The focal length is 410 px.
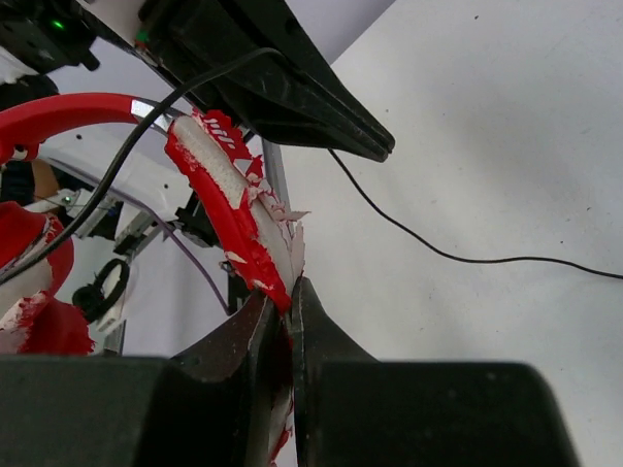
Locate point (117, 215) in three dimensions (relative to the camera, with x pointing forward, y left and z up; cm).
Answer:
(124.4, 60.6, 5.4)

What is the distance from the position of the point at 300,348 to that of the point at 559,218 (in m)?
0.340

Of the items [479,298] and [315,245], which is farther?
[315,245]

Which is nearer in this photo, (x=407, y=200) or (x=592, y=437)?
(x=592, y=437)

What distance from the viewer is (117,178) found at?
527 millimetres

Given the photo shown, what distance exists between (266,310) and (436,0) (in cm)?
67.4

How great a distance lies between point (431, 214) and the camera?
0.445m

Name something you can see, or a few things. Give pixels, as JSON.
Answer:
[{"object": "cord", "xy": [474, 261]}]

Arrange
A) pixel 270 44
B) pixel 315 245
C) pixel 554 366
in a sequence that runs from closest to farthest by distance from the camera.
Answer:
pixel 270 44
pixel 554 366
pixel 315 245

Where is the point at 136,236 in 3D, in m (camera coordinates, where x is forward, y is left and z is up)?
(1.046, 0.458, -0.008)

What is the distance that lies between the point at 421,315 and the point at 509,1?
413 mm

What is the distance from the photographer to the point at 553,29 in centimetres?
44.0

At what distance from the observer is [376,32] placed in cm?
71.1

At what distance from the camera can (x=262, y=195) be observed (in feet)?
0.377

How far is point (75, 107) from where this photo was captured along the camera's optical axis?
0.420 feet

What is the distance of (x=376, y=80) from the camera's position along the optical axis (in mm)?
641

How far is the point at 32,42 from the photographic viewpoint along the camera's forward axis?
26.1cm

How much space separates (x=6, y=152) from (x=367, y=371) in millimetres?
156
